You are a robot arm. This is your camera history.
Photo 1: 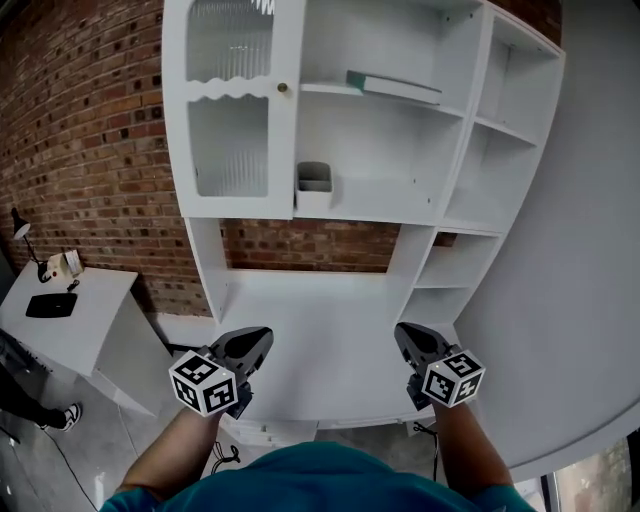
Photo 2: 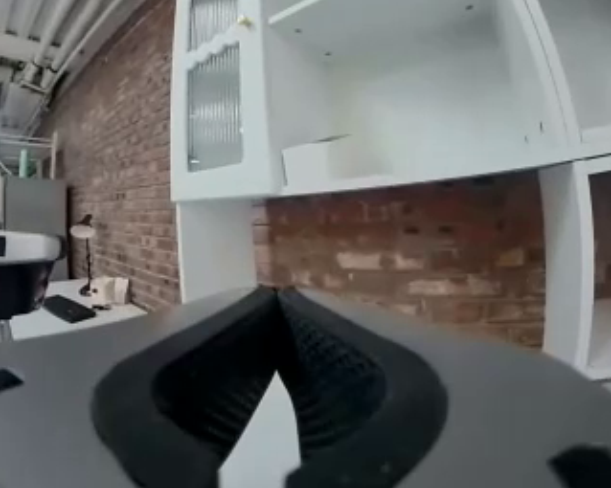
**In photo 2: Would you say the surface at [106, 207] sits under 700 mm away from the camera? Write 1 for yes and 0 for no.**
0

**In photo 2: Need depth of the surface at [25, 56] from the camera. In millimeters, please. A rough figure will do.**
Looks like 1737 mm.

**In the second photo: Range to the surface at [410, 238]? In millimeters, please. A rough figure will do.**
The surface at [410, 238] sits about 672 mm away.

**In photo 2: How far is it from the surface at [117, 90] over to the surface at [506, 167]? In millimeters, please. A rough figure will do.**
About 2033 mm apart.

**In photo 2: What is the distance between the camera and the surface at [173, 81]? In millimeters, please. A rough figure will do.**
572 mm, roughly.

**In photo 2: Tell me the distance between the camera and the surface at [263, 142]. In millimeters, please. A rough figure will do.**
Depth: 447 mm.

